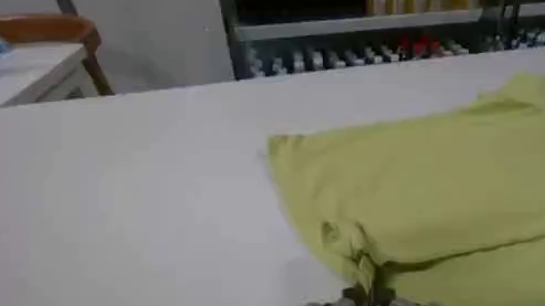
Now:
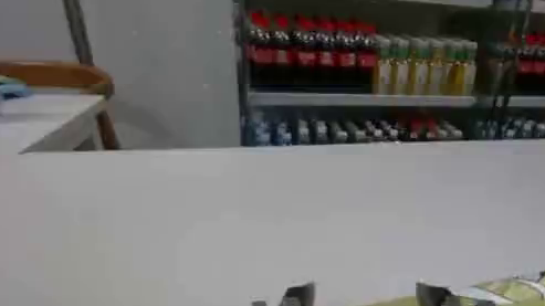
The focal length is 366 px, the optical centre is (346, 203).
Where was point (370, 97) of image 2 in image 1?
[367, 20]
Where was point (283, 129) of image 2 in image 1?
[278, 65]
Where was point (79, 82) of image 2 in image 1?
[62, 32]
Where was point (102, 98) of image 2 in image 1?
[82, 46]
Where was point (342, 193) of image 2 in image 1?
[320, 120]
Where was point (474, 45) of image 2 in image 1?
out of view
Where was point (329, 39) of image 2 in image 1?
out of view
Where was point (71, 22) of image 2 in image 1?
out of view
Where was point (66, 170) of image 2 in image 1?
[46, 120]
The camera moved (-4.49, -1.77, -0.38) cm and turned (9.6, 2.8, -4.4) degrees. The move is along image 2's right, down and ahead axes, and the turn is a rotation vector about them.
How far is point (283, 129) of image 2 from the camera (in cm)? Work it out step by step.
In image 1: (278, 65)
Lens distortion: small
Corrected for the turn = (278, 65) rotated by (-9.6, -2.8, 4.4) degrees = (271, 125)
Disparity in x = 271 - 283 = -12 px
Pixels from centre = 271 - 346 = -75 px
Depth = (focal length * move right - pixels from centre * move ahead) / disparity = (366 * (-4.49) - (-75) * (-0.38)) / (-12) = (-1643.34 - 28.5) / (-12) = -1671.84 / (-12) = 139.3 cm
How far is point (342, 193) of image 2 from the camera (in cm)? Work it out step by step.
In image 1: (320, 120)
Lens distortion: small
Corrected for the turn = (320, 120) rotated by (-9.6, -2.8, 4.4) degrees = (307, 180)
Disparity in x = 307 - 342 = -35 px
Pixels from centre = 307 - 346 = -39 px
Depth = (focal length * move right - pixels from centre * move ahead) / disparity = (366 * (-4.49) - (-39) * (-0.38)) / (-35) = (-1643.34 - 14.82) / (-35) = -1658.16 / (-35) = 47.4 cm
